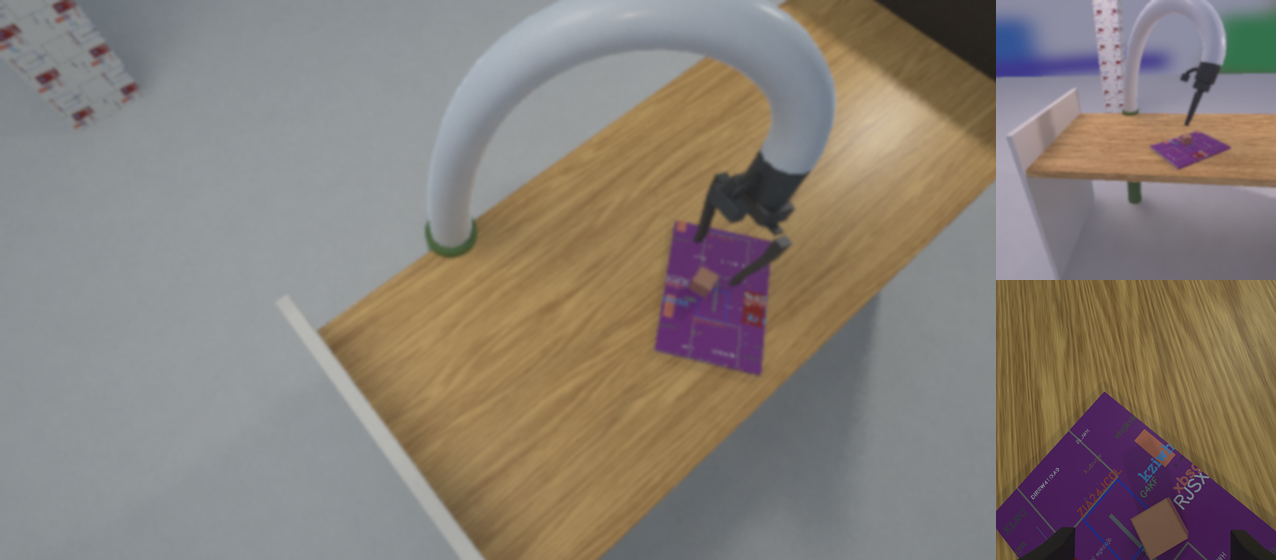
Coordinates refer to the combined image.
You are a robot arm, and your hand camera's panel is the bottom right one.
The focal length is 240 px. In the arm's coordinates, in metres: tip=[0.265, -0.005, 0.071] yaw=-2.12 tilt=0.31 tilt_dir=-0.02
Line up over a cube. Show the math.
Cube: at (1160, 528)
Where the gripper would land: (1163, 529)
Offset right in the image: about -0.003 m
Offset up in the image: about 0.001 m
Image right, in the arm's axes = (cos(yaw), sin(yaw)) = (cos(-2.12), sin(-2.12)) = (-0.522, -0.853)
Image up, in the arm's axes = (-sin(yaw), cos(yaw)) = (0.853, -0.522)
Move = offset right * image right + offset up * image up = -0.003 * (-0.522, -0.853) + 0.001 * (0.853, -0.522) = (0.002, 0.002) m
New position = tip + move = (0.265, -0.005) + (0.002, 0.002) = (0.267, -0.003) m
Distance to move = sqrt(0.002^2 + 0.002^2) = 0.003 m
Lined up to begin with (within 0.02 m)? 0.003 < 0.02, so yes
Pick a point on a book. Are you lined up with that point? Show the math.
Book: at (1119, 487)
Where the gripper would land: (1163, 529)
Offset right in the image: about -0.045 m
Offset up in the image: about 0.029 m
Image right, in the arm's axes = (cos(yaw), sin(yaw)) = (cos(-2.12), sin(-2.12)) = (-0.522, -0.853)
Image up, in the arm's axes = (-sin(yaw), cos(yaw)) = (0.853, -0.522)
Move = offset right * image right + offset up * image up = -0.045 * (-0.522, -0.853) + 0.029 * (0.853, -0.522) = (0.048, 0.023) m
New position = tip + move = (0.265, -0.005) + (0.048, 0.023) = (0.313, 0.018) m
Distance to move = sqrt(0.048^2 + 0.023^2) = 0.053 m
Lined up (within 0.02 m)? 0.053 >= 0.02, so no
